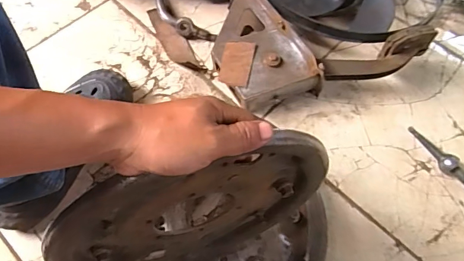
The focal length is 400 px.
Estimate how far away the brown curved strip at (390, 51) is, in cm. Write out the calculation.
Edge pixels: (323, 76), (437, 33)
Real span ~ 21.0 cm
Span in pixels = sqrt((437 - 323)**2 + (76 - 33)**2) = 122 px
Distance = focal length * real span / span in pixels = 400 * 21.0 / 122 = 68.9 cm
